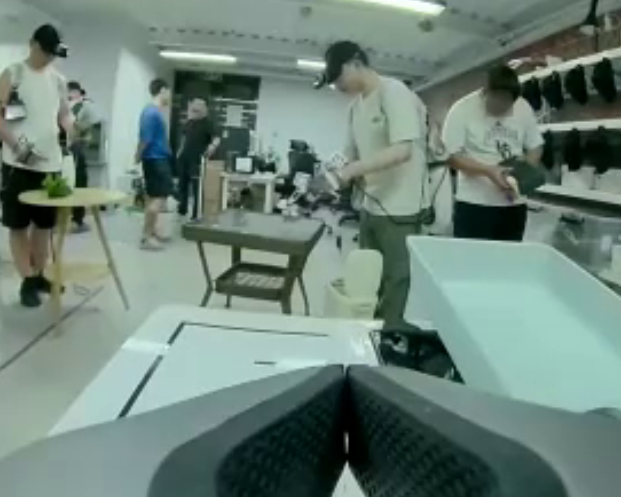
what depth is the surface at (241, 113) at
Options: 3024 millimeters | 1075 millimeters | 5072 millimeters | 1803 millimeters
5072 millimeters
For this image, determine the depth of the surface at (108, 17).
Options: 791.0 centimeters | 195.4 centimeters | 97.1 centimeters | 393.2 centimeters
393.2 centimeters
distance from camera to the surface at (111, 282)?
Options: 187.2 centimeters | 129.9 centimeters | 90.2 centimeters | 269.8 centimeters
269.8 centimeters
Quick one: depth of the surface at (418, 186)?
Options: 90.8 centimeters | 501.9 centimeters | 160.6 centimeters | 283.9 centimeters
160.6 centimeters
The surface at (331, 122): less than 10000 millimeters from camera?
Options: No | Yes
Yes
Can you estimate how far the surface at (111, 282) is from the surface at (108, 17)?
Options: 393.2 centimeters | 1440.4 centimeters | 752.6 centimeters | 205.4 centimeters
393.2 centimeters
